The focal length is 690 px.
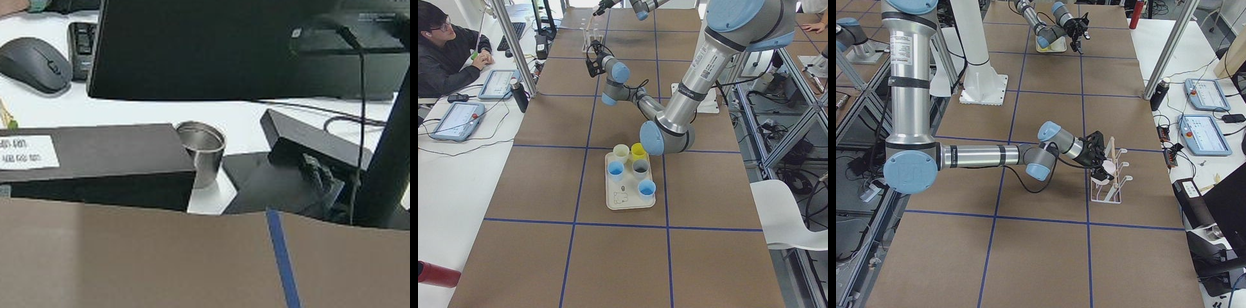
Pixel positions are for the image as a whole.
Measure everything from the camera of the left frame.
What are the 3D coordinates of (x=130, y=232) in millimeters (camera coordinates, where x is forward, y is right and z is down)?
(507, -56, 58)

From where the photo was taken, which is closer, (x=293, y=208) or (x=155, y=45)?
(x=155, y=45)

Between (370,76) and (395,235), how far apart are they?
0.582ft

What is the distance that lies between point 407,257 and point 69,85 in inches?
18.06

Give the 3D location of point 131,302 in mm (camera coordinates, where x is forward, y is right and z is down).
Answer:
(455, -49, 99)

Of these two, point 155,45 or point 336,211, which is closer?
point 155,45

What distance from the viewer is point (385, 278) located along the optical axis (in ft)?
1.729

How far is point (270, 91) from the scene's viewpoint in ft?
2.121

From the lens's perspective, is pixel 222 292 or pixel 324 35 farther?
pixel 324 35

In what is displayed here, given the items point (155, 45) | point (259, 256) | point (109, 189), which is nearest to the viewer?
point (259, 256)

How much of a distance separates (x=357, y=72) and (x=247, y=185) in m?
0.151

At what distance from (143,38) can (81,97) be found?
292 millimetres

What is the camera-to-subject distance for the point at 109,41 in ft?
1.814

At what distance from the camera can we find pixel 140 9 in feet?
1.775

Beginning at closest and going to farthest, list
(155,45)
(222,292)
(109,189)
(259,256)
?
(222,292) < (259,256) < (155,45) < (109,189)

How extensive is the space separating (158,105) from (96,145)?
0.213 meters

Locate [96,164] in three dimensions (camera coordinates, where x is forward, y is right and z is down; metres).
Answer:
(0.623, -0.100, 0.010)

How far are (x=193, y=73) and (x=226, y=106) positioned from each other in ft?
0.924

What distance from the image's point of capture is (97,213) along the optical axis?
517mm

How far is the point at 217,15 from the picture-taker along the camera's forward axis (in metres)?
0.567

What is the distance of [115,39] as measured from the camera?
553 millimetres

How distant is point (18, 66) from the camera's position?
2.699ft

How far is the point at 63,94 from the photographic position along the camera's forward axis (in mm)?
828
